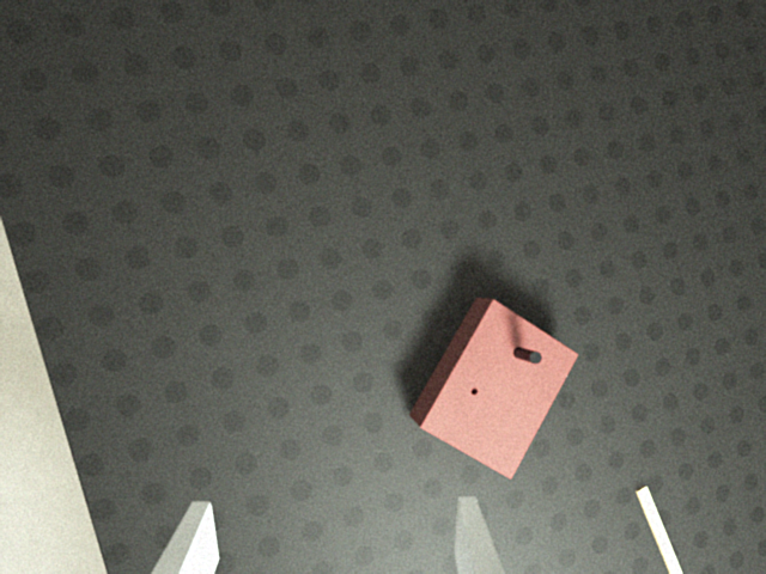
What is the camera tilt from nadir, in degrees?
12

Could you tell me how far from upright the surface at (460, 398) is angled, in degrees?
90

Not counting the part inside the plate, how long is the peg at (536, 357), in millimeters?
25

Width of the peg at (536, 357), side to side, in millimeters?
9

